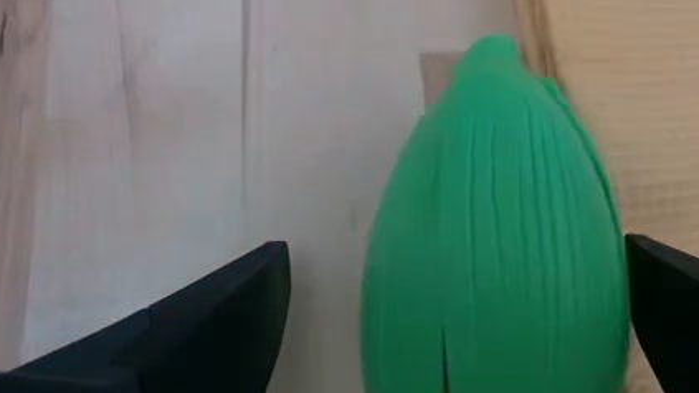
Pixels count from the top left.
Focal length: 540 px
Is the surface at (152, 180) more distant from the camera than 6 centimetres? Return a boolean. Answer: true
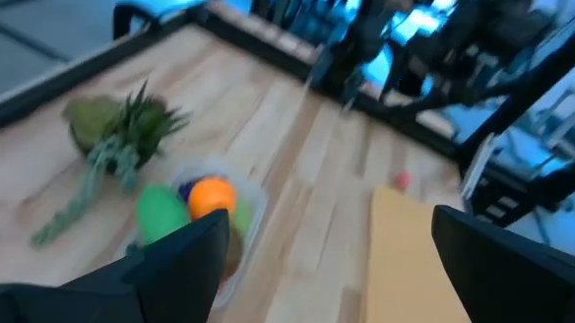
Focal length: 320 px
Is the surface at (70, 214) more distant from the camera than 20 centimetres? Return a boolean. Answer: true
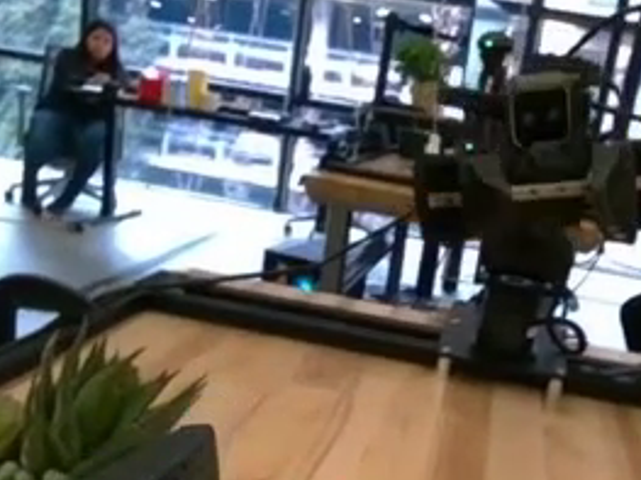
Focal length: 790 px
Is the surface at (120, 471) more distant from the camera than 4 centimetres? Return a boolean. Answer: true
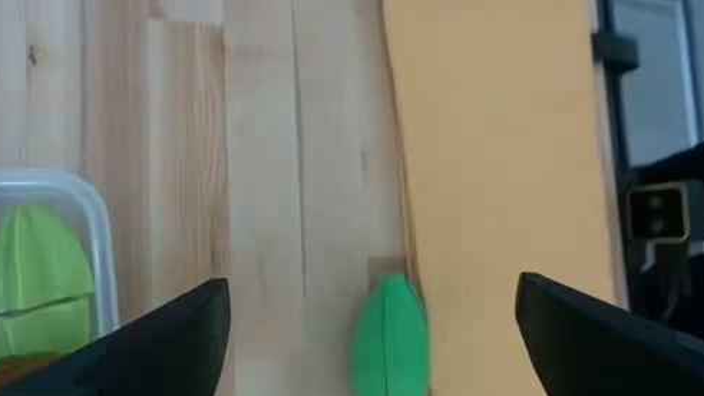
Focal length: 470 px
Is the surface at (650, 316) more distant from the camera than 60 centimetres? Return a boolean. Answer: false
